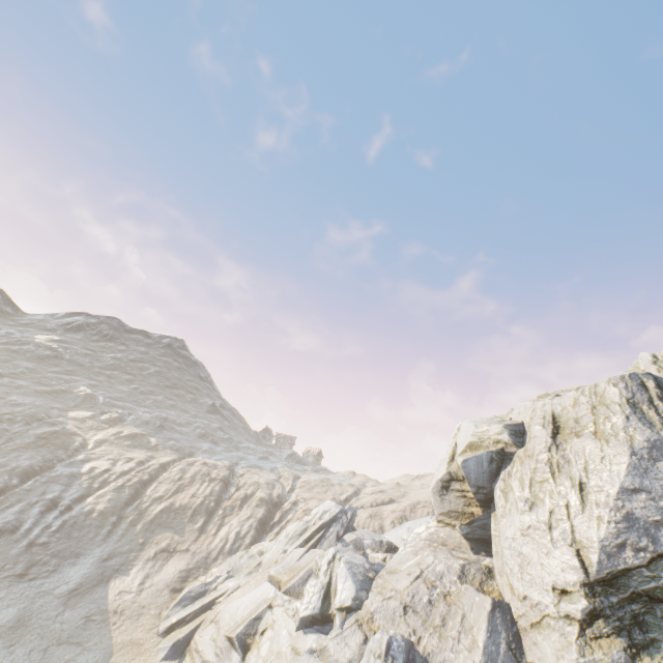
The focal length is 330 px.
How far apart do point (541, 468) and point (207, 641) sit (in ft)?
81.1

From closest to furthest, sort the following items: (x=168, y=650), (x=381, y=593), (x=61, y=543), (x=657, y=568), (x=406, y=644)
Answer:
(x=657, y=568)
(x=406, y=644)
(x=381, y=593)
(x=168, y=650)
(x=61, y=543)

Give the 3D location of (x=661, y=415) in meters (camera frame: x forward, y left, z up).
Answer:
(15.34, -15.27, -3.91)

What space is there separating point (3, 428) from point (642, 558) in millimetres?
61795

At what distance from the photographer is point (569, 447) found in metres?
17.8

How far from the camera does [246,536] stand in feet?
120

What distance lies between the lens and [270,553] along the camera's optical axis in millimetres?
31203

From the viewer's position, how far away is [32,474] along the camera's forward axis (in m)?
36.8

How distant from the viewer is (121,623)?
80.5ft

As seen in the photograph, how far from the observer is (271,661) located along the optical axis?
64.6 feet

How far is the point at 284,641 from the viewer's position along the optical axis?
20594 mm

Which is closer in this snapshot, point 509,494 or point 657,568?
point 657,568

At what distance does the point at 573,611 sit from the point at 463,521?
10.9 meters

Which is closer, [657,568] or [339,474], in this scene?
[657,568]

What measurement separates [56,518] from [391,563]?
105 feet

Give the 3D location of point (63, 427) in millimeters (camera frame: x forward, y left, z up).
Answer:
(47656, 38497, -13776)

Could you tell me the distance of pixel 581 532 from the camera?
574 inches

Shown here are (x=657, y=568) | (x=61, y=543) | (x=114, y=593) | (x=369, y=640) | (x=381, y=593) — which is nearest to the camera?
(x=657, y=568)

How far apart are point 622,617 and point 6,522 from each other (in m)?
43.4

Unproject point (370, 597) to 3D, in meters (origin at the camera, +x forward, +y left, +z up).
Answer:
(20.98, -2.46, -16.82)

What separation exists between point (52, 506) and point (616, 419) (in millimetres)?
46975

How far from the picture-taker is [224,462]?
55781mm

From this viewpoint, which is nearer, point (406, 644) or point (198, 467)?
point (406, 644)
